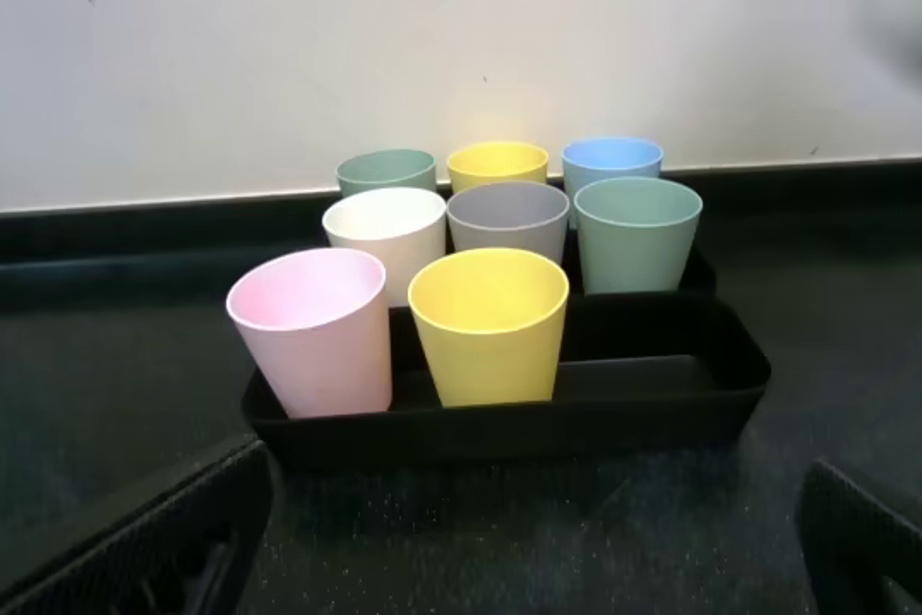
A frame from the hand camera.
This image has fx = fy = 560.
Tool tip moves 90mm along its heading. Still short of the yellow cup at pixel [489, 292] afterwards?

Yes

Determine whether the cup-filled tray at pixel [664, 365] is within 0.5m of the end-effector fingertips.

Yes

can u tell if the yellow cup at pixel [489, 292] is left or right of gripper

Left

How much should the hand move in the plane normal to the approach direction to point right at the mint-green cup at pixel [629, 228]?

0.055m right, then 0.025m down

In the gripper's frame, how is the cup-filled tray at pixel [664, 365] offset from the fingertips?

0.083m right, then 0.111m down, then 0.227m forward

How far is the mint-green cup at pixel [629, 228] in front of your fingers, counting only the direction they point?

0.234m

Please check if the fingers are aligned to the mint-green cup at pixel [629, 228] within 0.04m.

No

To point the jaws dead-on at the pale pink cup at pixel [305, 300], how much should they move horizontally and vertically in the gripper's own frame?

0.122m left, then 0.056m down

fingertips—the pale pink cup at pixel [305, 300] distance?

0.236m

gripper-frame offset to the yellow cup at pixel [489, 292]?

0.022m left, then 0.050m down, then 0.198m forward

